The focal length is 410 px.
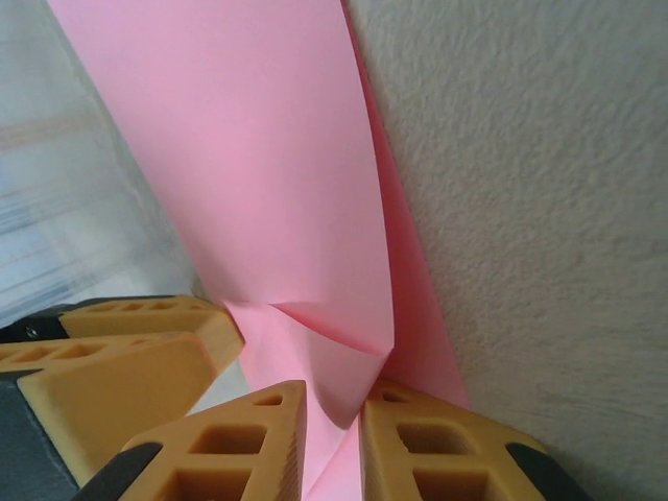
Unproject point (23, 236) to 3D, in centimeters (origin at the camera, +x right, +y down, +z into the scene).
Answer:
(-41.9, -1.6, 55.4)

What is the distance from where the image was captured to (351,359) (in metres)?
0.09

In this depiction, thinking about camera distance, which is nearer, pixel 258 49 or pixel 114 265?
pixel 258 49

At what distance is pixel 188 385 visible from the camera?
0.11m

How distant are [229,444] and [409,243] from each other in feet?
0.16

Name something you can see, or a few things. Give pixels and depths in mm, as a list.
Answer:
- paper (271, 188): 85 mm

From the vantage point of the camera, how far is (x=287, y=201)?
0.08m

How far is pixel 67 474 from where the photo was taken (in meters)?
0.09

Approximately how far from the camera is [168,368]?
105 millimetres

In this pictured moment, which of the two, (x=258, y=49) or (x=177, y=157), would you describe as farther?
(x=177, y=157)

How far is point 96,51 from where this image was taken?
0.12 m

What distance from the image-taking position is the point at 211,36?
0.08m

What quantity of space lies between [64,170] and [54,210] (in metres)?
0.13

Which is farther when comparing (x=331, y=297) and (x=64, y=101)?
(x=64, y=101)

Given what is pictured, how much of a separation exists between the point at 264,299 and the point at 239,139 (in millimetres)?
45

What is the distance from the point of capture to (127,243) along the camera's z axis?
203 mm

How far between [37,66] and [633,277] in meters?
0.23

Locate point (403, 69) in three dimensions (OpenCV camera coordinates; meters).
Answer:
(0.009, -0.023, 0.053)
